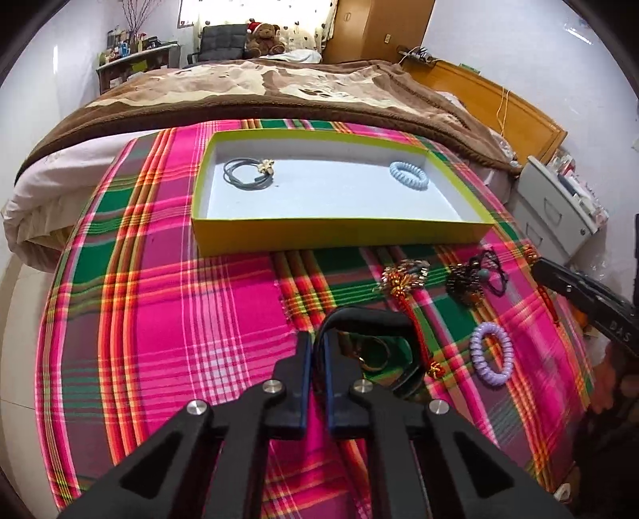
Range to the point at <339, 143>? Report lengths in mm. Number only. 259
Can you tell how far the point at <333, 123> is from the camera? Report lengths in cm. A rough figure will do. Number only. 35
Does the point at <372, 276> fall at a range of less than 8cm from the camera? No
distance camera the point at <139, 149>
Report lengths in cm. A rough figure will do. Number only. 23
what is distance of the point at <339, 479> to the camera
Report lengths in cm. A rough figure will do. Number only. 9
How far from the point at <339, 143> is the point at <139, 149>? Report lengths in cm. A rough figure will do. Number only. 26
